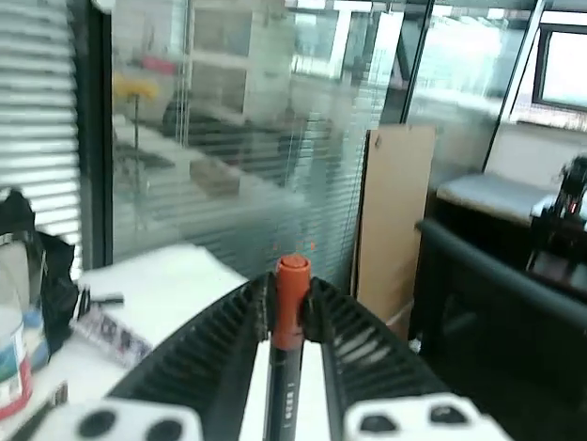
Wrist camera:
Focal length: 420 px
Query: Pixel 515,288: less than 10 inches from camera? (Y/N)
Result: N
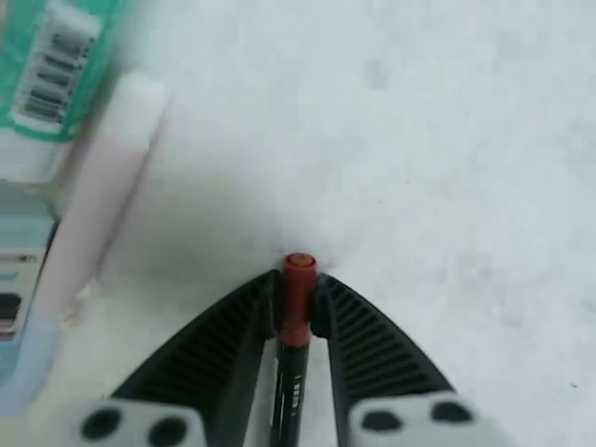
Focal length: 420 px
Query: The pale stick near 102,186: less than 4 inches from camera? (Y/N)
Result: N
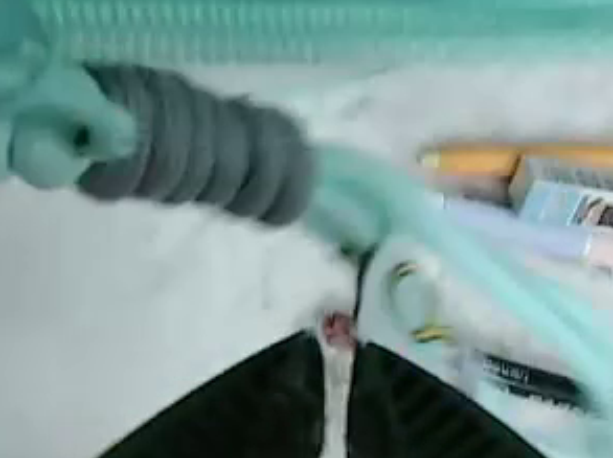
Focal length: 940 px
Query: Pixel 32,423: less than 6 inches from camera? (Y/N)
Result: N
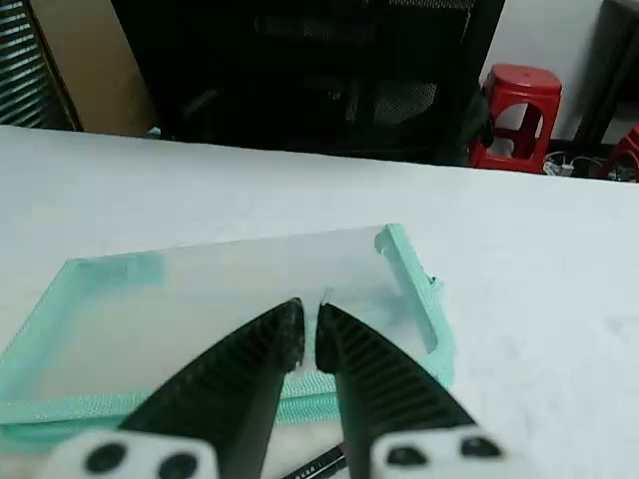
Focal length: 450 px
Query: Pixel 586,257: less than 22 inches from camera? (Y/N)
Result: Y
